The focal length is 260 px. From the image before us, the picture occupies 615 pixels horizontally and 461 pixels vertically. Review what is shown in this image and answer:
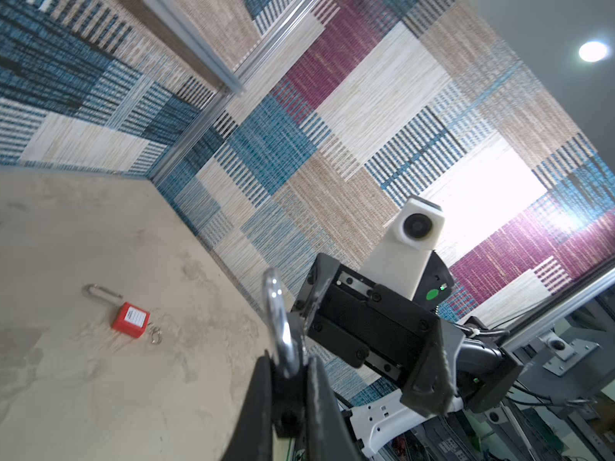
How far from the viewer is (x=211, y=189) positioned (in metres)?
0.811

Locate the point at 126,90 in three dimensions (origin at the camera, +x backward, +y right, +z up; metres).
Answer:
(-0.520, -0.384, 0.278)

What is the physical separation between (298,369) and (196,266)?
0.669 m

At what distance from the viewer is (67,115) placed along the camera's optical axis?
46.7 centimetres

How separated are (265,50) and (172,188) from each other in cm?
48.9

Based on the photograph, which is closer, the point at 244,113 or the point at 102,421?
the point at 102,421

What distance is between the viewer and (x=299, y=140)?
752 mm

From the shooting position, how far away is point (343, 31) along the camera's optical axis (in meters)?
0.697

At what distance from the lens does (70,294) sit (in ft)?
1.250

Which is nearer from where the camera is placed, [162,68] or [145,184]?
[162,68]

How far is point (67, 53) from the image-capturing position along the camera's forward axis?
1.282ft

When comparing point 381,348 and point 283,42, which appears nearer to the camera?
point 381,348

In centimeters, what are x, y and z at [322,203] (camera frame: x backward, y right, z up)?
(-76.9, 4.2, 7.5)

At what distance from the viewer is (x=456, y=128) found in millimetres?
691

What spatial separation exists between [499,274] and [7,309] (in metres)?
1.002

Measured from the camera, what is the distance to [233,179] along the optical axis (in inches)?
31.40

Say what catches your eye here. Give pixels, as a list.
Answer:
- shackle (278,319)

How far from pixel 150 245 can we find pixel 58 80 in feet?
1.083
